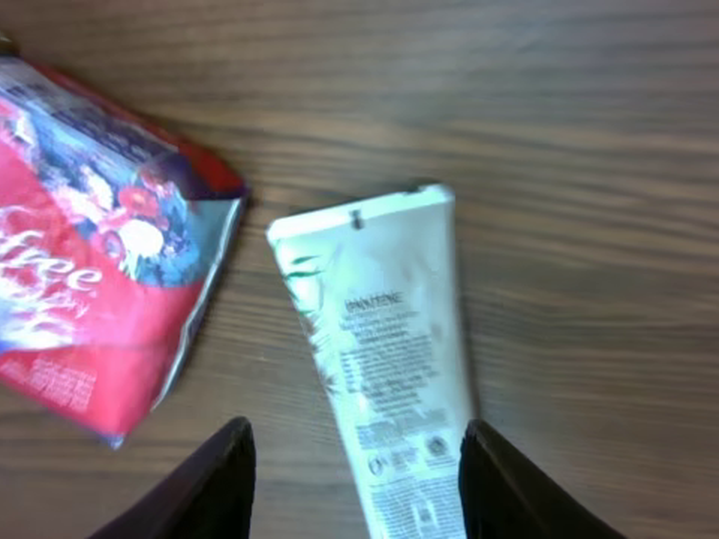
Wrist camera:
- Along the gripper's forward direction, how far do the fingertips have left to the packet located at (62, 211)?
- ~9.0 centimetres.
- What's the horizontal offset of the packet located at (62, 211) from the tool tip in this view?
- Left 10.4 centimetres.
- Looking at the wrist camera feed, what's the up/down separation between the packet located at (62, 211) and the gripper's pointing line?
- Up 1.8 centimetres.
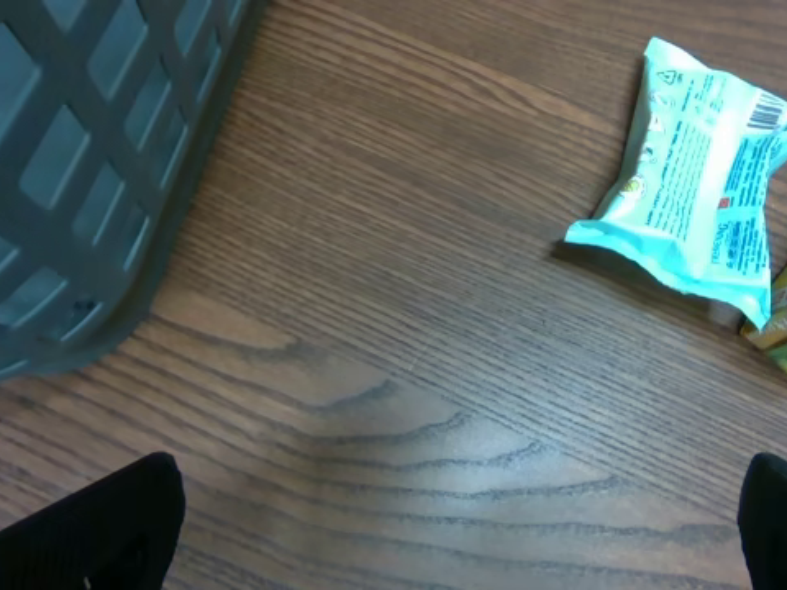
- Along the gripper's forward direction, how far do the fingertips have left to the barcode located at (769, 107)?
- ~18.3 centimetres.
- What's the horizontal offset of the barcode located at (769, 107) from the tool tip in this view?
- Right 14.4 centimetres.
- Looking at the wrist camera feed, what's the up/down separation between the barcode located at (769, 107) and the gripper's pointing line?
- Up 4.4 centimetres.
